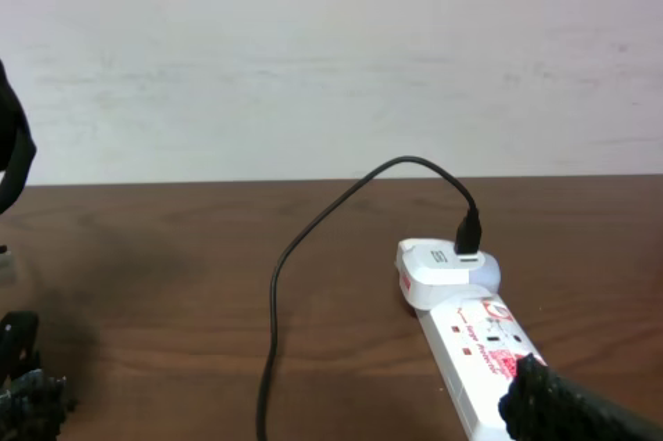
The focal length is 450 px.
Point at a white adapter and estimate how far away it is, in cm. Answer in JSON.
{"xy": [479, 341], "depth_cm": 29.9}
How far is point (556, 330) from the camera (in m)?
0.345
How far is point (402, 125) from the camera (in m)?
0.569
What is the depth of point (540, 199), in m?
0.536
